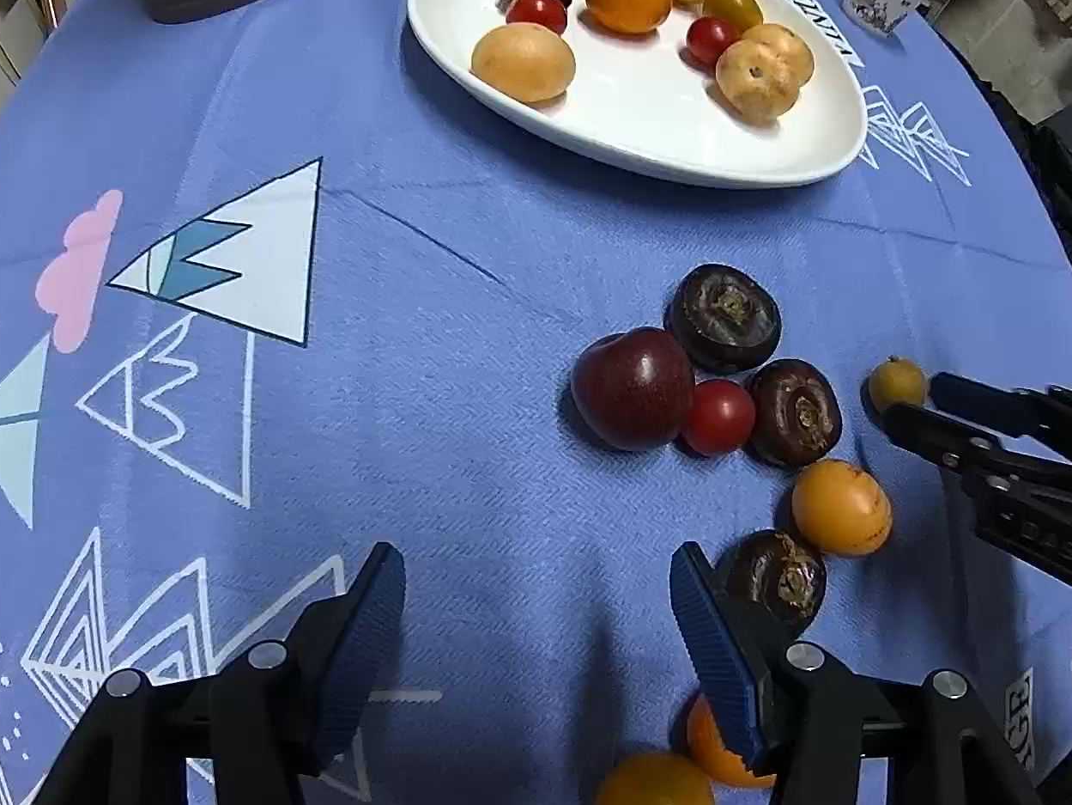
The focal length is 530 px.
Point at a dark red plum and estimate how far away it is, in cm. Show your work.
Pixel: (632, 389)
Endpoints: (574, 409), (694, 373)
Apparent size = √((694 − 574)² + (409 − 373)²) = 125 px
Actual size ≈ 4.0 cm
Distance = focal length × actual size ÷ apparent size = 530 × 4.0 ÷ 125 = 17.0 cm
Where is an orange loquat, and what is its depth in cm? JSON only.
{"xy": [842, 508], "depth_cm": 16.1}
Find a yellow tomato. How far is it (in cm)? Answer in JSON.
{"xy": [653, 801], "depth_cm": 12.7}
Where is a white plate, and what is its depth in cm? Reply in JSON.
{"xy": [623, 125], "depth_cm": 21.7}
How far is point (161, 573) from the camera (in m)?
0.15
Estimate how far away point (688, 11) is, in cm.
25.7
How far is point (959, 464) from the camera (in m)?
0.14
